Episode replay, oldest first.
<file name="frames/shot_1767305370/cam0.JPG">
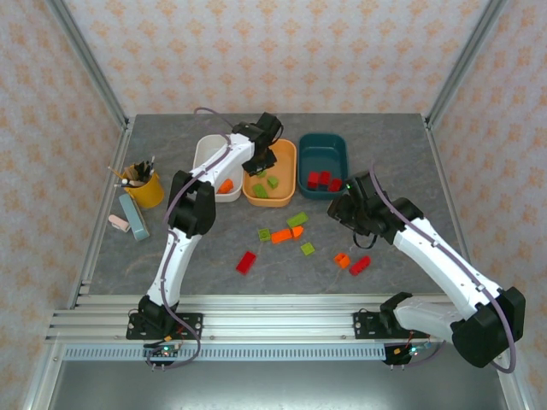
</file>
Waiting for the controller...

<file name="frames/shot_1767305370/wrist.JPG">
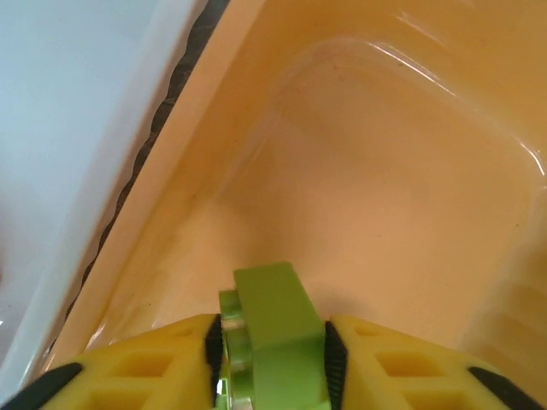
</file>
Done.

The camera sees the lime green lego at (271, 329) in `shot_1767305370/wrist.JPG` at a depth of 85 millimeters.
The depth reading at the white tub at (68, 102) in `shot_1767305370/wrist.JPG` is 117 millimeters.
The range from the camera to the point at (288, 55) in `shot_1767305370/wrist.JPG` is 120 millimeters.
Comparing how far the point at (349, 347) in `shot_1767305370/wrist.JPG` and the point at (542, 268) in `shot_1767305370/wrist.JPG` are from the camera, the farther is the point at (542, 268) in `shot_1767305370/wrist.JPG`.
